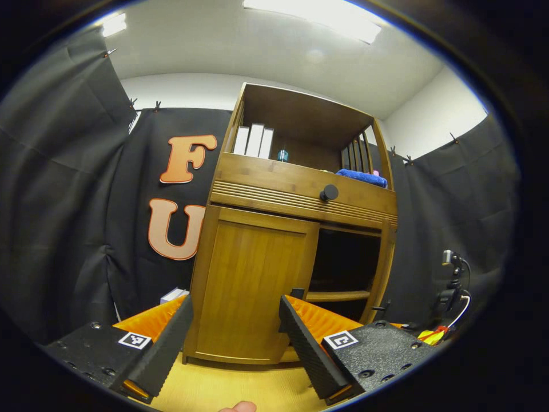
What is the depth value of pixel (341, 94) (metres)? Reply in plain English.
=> Relative to the camera, pixel (341, 94) sits at a depth of 1.664 m.
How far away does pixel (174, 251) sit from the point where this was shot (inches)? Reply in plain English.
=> Along the camera's viewing axis, pixel (174, 251) is 25.7 in out.
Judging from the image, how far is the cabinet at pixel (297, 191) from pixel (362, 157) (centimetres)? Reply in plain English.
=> Pixel (362, 157) lies at a distance from the cabinet at pixel (297, 191) of about 48.4 cm.
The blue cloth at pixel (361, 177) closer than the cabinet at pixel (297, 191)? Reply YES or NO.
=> NO
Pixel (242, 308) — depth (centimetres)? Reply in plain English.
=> Seen from the camera, pixel (242, 308) lies at a depth of 35.2 cm.
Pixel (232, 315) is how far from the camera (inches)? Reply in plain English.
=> In this image, the depth of pixel (232, 315) is roughly 13.5 in.
